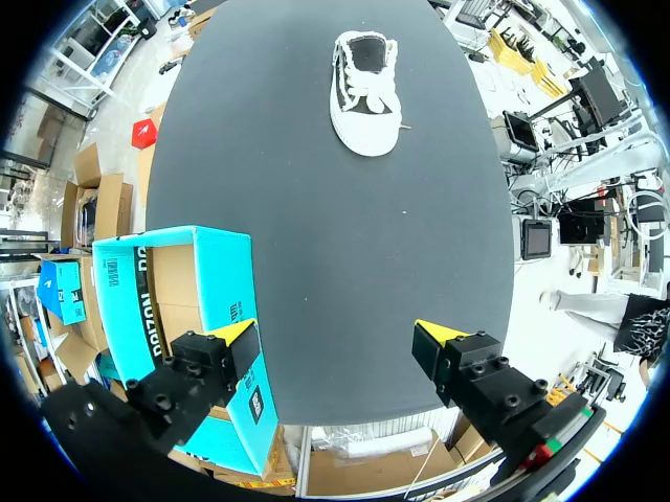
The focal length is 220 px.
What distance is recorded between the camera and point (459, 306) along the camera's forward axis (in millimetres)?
320

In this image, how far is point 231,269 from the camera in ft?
0.780

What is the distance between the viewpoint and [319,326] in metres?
0.314

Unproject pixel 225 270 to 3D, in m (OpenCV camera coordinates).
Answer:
(-0.122, 0.028, 0.220)

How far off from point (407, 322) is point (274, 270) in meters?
0.217

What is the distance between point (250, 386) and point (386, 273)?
0.250 metres

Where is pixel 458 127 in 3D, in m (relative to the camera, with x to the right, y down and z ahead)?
(0.222, -0.217, 0.320)

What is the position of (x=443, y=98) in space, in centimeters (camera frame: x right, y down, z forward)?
(20.3, -28.0, 31.9)

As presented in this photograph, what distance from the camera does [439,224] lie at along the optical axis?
318mm

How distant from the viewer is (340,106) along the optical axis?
0.274 metres

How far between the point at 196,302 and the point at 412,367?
37.8cm

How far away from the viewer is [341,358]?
315 millimetres

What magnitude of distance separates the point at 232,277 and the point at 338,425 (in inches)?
13.17

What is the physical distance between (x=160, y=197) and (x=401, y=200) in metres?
0.422

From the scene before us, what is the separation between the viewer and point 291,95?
1.019 ft

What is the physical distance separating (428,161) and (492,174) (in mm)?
142

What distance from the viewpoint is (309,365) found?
313 millimetres

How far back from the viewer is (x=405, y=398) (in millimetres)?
317
